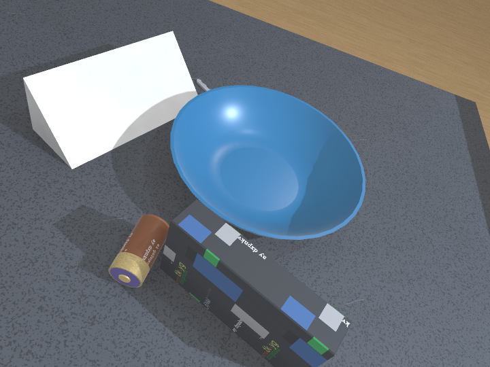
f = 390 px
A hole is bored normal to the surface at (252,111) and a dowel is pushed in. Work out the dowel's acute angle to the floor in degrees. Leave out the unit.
46
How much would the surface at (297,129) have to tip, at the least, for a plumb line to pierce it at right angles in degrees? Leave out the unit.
44
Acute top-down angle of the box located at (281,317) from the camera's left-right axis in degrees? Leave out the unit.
36
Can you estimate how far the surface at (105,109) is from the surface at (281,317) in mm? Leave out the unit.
244
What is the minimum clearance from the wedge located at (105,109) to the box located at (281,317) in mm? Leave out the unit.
117
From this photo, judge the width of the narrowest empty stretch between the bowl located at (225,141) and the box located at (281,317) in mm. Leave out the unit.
18
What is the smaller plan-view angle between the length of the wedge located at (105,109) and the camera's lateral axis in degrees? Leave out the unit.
49
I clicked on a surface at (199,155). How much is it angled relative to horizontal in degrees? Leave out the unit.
36
